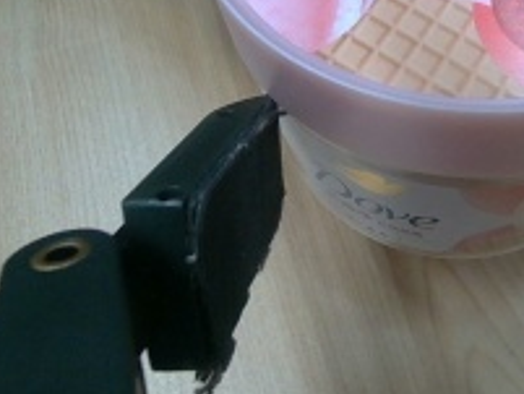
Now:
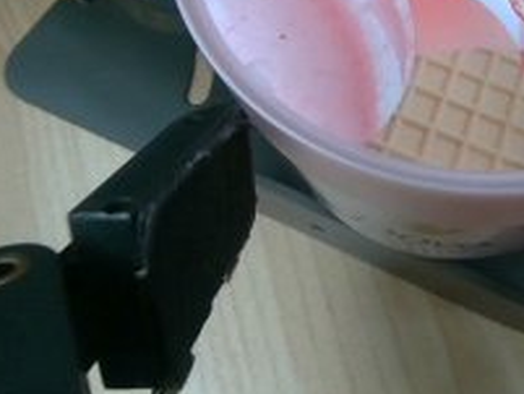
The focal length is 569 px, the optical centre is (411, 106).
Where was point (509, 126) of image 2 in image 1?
moved
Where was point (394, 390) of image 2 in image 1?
out of view
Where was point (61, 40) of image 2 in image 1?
out of view
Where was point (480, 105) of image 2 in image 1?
moved
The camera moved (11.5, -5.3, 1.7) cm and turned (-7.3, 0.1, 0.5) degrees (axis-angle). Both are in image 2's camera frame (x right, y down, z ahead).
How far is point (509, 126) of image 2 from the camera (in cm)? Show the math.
Match in image 1: it moved, so can't triangulate
Estimated depth ≈ 6.4 cm
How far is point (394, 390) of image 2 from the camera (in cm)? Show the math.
Match in image 1: out of view, so can't triangulate
Estimated depth ≈ 16.0 cm
